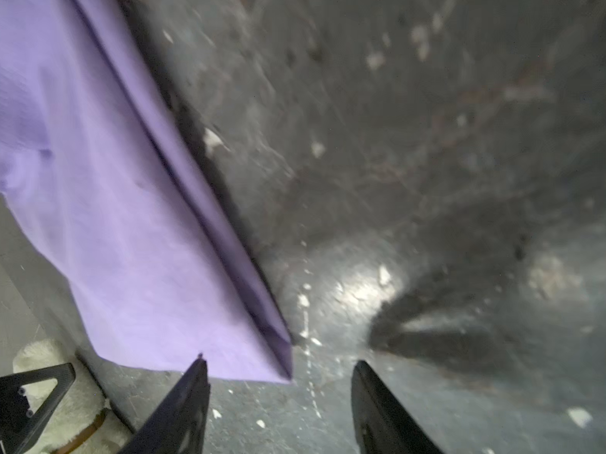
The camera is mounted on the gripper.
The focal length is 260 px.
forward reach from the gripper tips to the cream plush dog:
0.146 m
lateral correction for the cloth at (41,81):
0.105 m to the left
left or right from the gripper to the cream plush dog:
Left
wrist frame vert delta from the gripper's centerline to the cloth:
0.089 m up
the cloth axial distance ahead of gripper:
0.071 m
